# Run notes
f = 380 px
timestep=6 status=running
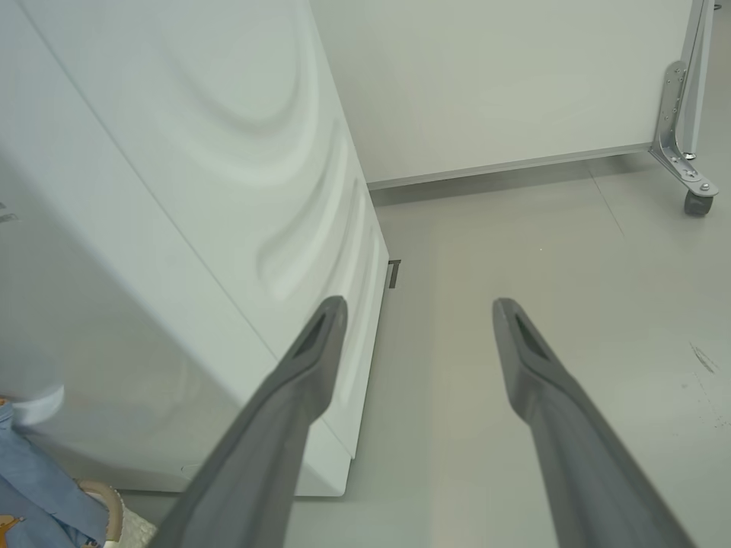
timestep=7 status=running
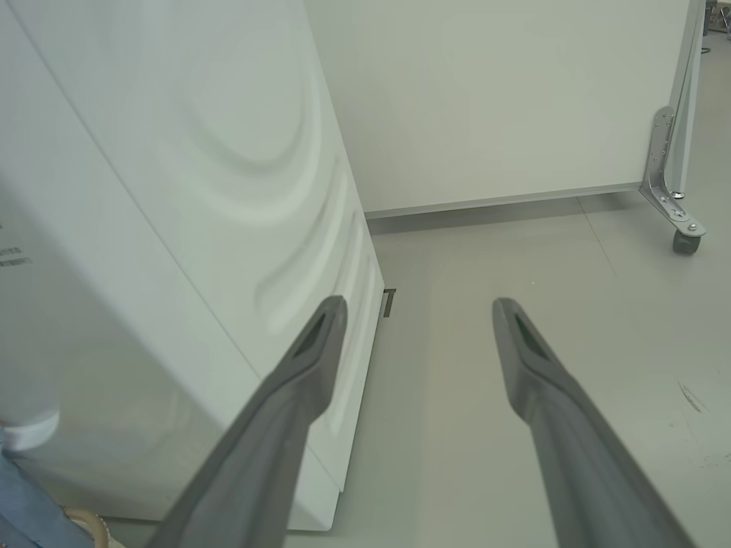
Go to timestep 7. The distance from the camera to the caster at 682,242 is 61 cm.
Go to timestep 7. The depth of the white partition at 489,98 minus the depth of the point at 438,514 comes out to 23 cm.
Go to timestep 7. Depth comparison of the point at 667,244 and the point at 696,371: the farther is the point at 667,244.
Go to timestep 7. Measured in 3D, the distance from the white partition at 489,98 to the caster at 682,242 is 43 cm.
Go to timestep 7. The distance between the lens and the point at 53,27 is 18 cm.
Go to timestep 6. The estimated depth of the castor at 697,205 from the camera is 59 cm.
